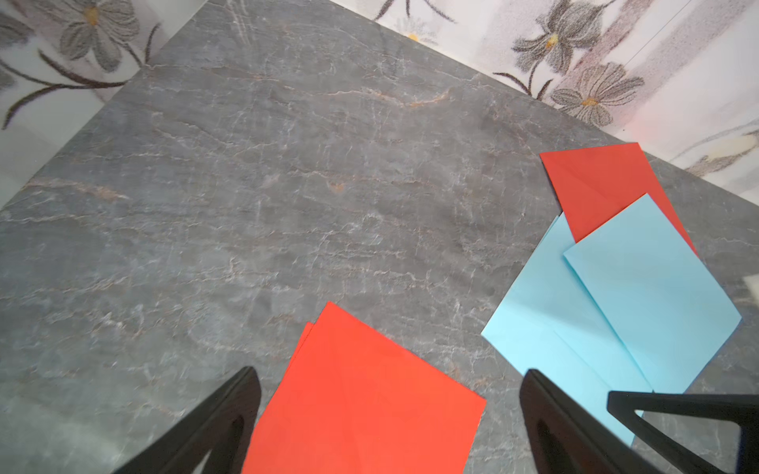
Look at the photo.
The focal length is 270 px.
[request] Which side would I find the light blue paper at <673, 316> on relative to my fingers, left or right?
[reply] Right.
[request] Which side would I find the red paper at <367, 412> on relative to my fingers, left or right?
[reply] Left.
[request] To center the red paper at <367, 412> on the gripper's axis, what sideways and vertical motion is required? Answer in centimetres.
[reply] Left: 1.7 cm, down: 17.0 cm.
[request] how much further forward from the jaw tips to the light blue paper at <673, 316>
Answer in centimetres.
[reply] 19.4 cm.
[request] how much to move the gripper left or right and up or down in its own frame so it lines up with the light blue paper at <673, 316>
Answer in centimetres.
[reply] Right: 36.7 cm, down: 15.3 cm.
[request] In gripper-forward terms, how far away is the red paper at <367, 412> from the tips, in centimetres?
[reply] 9.3 cm.
